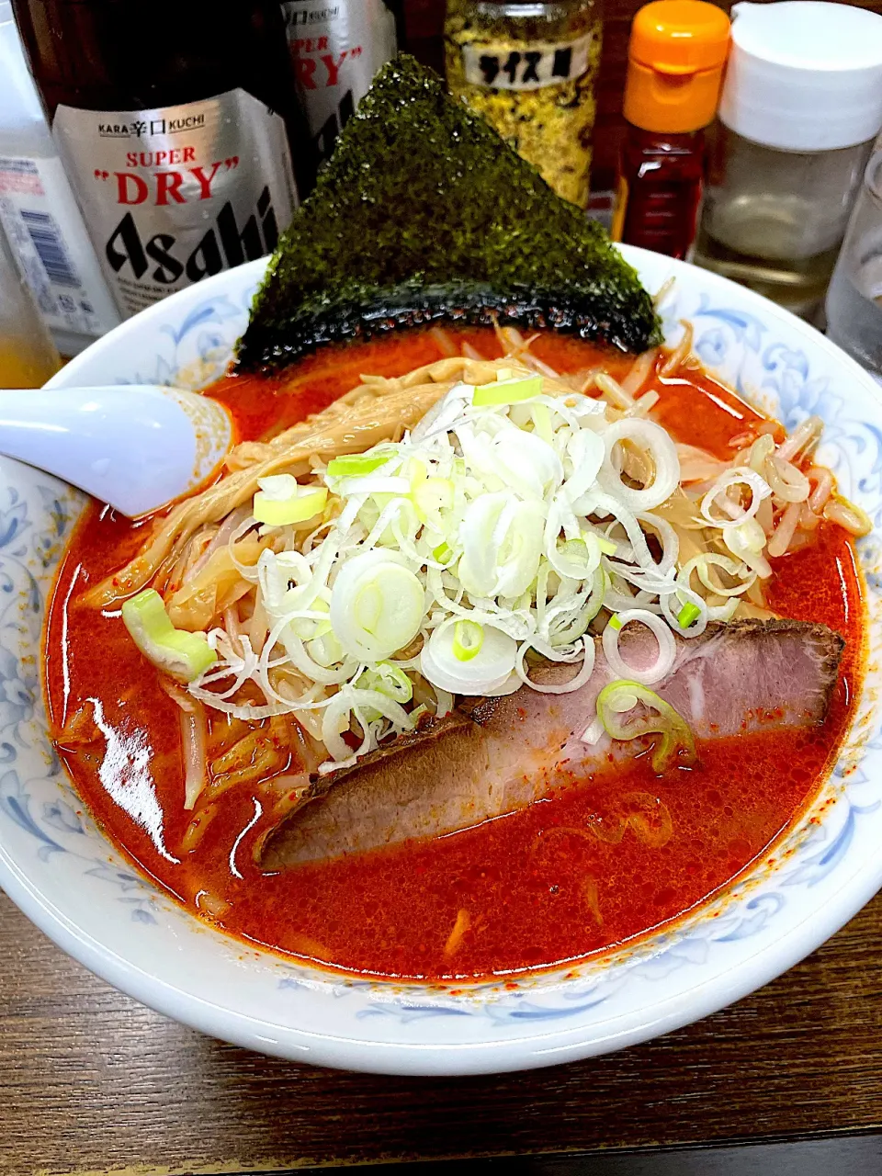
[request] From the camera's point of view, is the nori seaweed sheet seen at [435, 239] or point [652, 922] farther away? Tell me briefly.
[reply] Probably the nori seaweed sheet seen at [435, 239].
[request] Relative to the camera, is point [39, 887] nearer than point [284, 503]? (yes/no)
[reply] yes
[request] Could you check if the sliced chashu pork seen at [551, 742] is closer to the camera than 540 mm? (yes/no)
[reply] yes
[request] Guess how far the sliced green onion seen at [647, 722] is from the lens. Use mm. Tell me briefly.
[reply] Maybe 240 mm.
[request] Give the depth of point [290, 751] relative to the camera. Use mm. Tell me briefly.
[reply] Point [290, 751] sits about 247 mm away.
